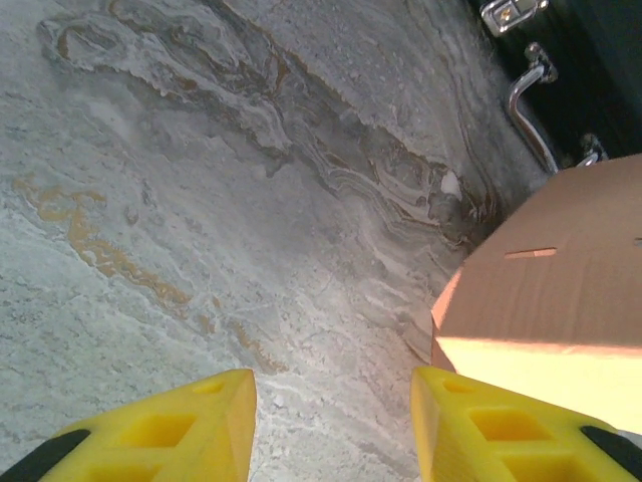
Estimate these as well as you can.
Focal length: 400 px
viewer distance to the metal latch handle at x=514, y=99 (centimetres) = 30.1
viewer distance to point x=229, y=225 (centimetres) = 17.1
viewer distance to point x=161, y=455 (centimetres) = 5.8
viewer distance to point x=227, y=247 (centimetres) = 16.9
viewer distance to point x=412, y=351 (centimetres) = 22.3
